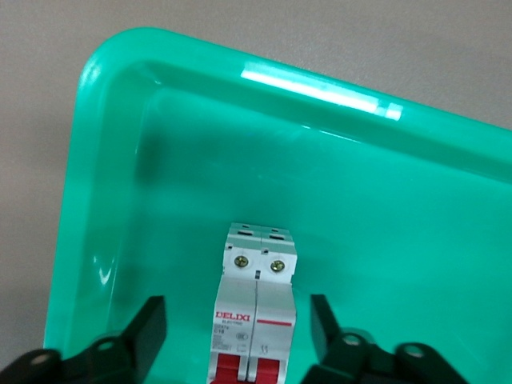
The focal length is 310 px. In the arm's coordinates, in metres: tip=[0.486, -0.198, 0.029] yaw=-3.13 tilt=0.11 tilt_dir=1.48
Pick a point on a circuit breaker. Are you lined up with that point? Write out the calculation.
Circuit breaker: pixel (256, 313)
Spot straight below the gripper: (237, 305)
Offset right in the picture ≈ 0.010 m
Offset up in the picture ≈ 0.014 m (measured parallel to the ground, though from here the point appears below the landing spot)
Picture right, in the arm's axes = (cos(yaw), sin(yaw)) = (cos(-3.13), sin(-3.13)) = (-1.000, -0.012)
Picture up, in the arm's axes = (-sin(yaw), cos(yaw)) = (0.012, -1.000)
Move = offset right * picture right + offset up * picture up = 0.010 * (-1.000, -0.012) + 0.014 * (0.012, -1.000) = (-0.010, -0.014) m
Goal = tip + move = (0.486, -0.198) + (-0.010, -0.014) = (0.476, -0.212) m
Length of the move = sqrt((-0.010)^2 + (-0.014)^2) = 0.017 m
Lined up (within 0.02 m)? 0.017 < 0.02, so yes
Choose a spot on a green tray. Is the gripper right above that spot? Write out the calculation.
Green tray: pixel (105, 160)
Spot straight below the gripper: (237, 305)
Offset right in the picture ≈ -0.067 m
Offset up in the picture ≈ 0.076 m
Picture right, in the arm's axes = (cos(yaw), sin(yaw)) = (cos(-3.13), sin(-3.13)) = (-1.000, -0.012)
Picture up, in the arm's axes = (-sin(yaw), cos(yaw)) = (0.012, -1.000)
Move = offset right * picture right + offset up * picture up = -0.067 * (-1.000, -0.012) + 0.076 * (0.012, -1.000) = (0.068, -0.075) m
Goal = tip + move = (0.486, -0.198) + (0.068, -0.075) = (0.554, -0.273) m
Length of the move = sqrt(0.068^2 + (-0.075)^2) = 0.101 m
Lined up (within 0.02 m)? 0.101 >= 0.02, so no
